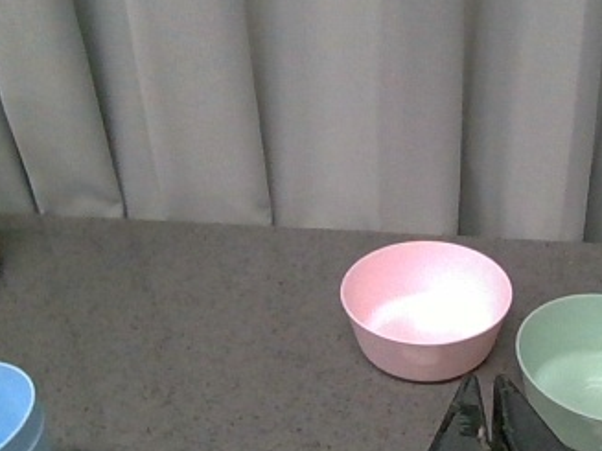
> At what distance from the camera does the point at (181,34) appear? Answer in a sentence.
The distance from the camera to the point at (181,34) is 59.2 cm.
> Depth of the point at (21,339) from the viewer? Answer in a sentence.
The photo places the point at (21,339) at a depth of 57.7 cm.
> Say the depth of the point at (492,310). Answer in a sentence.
The distance from the camera to the point at (492,310) is 51.1 cm.
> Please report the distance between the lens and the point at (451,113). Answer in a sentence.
Along the camera's viewing axis, the point at (451,113) is 60.3 cm out.
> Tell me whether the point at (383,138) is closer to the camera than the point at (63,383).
No.
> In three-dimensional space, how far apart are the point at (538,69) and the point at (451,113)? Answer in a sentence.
The point at (538,69) and the point at (451,113) are 8.0 cm apart.
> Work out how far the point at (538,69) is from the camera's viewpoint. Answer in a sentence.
The camera sees the point at (538,69) at a depth of 56.3 cm.
